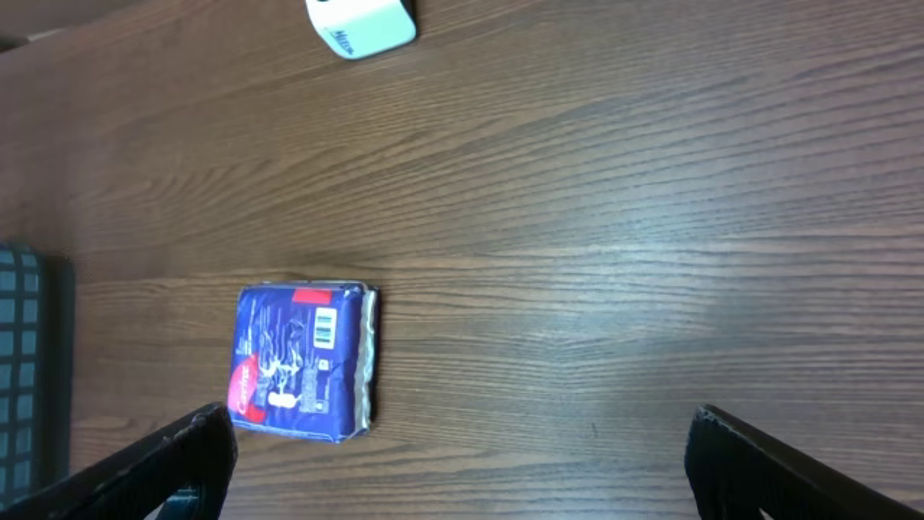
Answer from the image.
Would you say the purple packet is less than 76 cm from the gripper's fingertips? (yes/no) Yes.
